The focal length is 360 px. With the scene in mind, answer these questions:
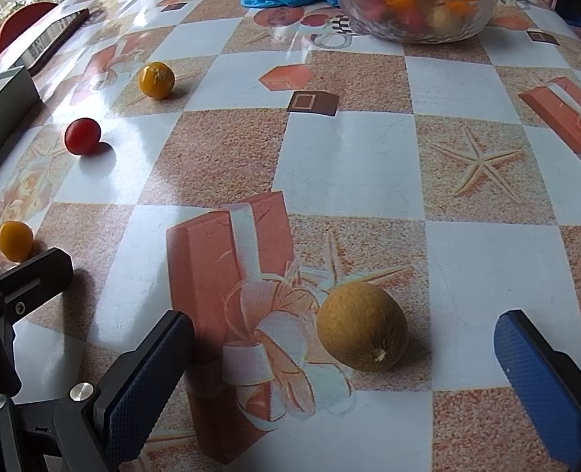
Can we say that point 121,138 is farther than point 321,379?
Yes

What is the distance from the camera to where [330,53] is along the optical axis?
8.33 inches

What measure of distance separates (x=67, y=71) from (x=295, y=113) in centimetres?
24.9

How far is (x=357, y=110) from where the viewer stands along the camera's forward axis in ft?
0.577

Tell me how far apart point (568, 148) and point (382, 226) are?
118mm

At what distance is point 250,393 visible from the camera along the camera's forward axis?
0.109 meters

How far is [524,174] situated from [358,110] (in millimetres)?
90

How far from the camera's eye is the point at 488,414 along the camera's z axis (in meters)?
0.092

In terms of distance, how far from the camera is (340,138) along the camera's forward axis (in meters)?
0.165

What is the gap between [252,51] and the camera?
0.223 metres

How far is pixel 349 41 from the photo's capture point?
0.724ft

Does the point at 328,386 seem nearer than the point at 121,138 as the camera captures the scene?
Yes

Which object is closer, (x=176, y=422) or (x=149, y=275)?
(x=176, y=422)

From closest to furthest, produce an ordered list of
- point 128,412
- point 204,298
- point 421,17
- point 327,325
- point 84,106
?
point 128,412 → point 327,325 → point 204,298 → point 421,17 → point 84,106

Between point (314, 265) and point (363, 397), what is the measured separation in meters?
0.051

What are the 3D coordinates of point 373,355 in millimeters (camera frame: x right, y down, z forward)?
(22, 33, 93)

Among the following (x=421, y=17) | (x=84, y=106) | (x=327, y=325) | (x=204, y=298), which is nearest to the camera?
(x=327, y=325)

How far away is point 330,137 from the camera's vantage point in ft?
0.546

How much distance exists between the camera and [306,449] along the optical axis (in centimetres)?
9.7

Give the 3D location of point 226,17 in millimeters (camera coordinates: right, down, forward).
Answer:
(-62, -186, 267)

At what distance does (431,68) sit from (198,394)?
0.702 feet

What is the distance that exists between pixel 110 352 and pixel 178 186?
0.080 meters

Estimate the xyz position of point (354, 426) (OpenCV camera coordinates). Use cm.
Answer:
(1.8, 5.9, 9.9)
